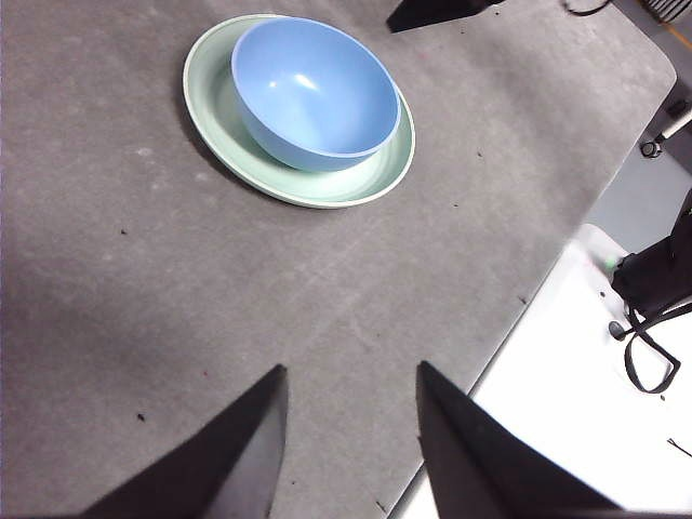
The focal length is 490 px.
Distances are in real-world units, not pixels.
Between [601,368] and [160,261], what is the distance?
0.380m

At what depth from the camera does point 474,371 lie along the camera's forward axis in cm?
38.9

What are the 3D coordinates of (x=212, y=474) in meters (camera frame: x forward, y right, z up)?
(0.076, -0.022, -0.033)

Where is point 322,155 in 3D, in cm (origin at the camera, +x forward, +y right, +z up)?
(36.2, -2.3, 7.8)

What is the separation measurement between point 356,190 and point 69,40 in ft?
0.826

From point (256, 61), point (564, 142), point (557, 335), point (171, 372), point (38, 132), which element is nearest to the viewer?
point (171, 372)

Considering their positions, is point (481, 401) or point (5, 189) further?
point (481, 401)

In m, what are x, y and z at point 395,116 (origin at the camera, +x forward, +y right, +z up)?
(0.410, 0.034, 0.120)

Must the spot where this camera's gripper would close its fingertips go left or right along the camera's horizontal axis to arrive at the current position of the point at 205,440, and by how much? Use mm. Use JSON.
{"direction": "left", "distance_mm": 27}

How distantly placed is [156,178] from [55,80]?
0.106 metres

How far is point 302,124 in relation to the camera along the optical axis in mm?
432

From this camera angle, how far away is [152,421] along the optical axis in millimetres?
289

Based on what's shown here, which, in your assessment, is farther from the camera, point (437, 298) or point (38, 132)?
point (437, 298)

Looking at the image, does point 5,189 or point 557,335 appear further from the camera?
point 557,335

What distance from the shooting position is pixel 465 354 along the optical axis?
39.3 centimetres

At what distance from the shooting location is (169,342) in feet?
1.020

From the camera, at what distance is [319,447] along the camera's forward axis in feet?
1.044

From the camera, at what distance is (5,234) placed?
0.301 m

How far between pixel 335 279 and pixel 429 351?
9.2cm

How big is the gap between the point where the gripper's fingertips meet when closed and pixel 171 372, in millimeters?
217

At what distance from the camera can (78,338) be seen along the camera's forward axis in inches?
11.51

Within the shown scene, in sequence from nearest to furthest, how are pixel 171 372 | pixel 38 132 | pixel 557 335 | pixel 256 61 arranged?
pixel 171 372 < pixel 38 132 < pixel 256 61 < pixel 557 335

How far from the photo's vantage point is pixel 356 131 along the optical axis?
1.411ft

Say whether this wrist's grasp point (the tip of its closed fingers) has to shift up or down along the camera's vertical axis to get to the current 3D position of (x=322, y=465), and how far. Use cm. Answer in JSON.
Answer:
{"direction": "down", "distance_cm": 10.2}

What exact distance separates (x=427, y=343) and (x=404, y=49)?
1.100ft

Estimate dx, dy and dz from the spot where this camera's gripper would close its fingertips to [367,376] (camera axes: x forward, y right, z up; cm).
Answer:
(23.0, 0.8, -5.4)

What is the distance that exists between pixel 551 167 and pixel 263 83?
1.069 feet
